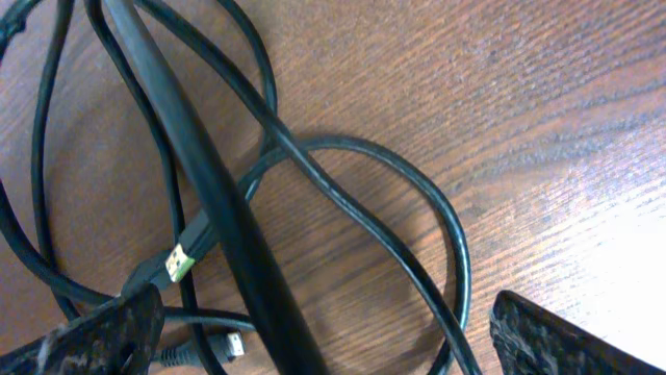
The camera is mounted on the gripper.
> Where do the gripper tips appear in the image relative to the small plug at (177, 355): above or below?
The gripper tips appear above the small plug at (177, 355) in the image.
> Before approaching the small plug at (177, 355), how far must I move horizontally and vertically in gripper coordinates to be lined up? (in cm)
Move the gripper 7.8 centimeters left and 7.8 centimeters down.
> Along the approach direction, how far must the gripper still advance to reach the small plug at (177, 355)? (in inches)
1.8 inches ahead.
